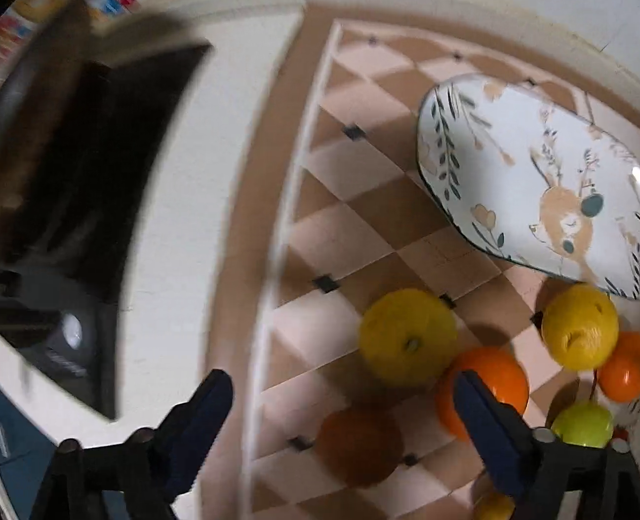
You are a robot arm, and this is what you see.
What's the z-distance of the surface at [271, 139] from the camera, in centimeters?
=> Its depth is about 23 cm.
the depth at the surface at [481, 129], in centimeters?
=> It's about 20 cm away.
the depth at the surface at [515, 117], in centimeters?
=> I'd estimate 20 cm.
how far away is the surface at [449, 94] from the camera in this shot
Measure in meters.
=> Close to 0.19 m.
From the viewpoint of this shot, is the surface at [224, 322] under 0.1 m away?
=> No
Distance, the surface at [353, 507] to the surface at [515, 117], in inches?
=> Roughly 14 in in a straight line.
